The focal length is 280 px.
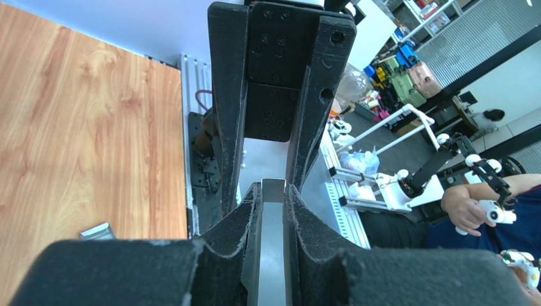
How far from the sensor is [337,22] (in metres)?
0.152

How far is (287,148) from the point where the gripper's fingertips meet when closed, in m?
0.712

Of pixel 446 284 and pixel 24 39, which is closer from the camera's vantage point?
pixel 446 284

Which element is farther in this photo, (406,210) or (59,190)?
(406,210)

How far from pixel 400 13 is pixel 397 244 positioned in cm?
420.7

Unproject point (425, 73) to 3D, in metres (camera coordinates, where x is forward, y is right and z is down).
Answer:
(3.458, 1.890, -1.037)

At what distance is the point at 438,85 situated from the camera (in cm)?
341.9

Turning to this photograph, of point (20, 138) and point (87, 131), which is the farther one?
point (87, 131)

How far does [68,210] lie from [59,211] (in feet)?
0.036

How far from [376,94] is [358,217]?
310.4 centimetres

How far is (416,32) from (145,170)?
173.36 inches

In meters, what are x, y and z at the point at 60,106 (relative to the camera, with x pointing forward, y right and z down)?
(0.488, -0.384, -0.089)

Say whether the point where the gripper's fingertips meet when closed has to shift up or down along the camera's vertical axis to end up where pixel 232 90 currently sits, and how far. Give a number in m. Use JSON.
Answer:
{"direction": "up", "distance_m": 0.056}

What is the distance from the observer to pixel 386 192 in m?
1.043

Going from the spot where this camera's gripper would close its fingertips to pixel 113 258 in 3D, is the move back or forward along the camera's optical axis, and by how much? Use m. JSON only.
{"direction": "back", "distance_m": 0.117}

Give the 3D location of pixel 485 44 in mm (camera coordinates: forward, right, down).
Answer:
(3470, 2676, -1411)

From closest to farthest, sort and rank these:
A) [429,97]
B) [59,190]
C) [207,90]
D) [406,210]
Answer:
[59,190], [207,90], [406,210], [429,97]

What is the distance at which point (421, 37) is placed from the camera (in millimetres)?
3916

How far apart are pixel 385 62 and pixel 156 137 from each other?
154.43 inches

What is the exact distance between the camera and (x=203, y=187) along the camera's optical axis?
588mm

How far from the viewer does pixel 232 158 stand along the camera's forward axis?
0.163 meters

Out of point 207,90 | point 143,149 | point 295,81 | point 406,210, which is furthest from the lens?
point 406,210

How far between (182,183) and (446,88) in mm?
4119

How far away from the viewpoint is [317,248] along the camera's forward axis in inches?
2.69

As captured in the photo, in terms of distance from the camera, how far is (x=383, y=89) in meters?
3.870

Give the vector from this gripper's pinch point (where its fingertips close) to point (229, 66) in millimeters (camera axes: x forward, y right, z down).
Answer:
(10, -25, -69)

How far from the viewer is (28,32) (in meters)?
0.521
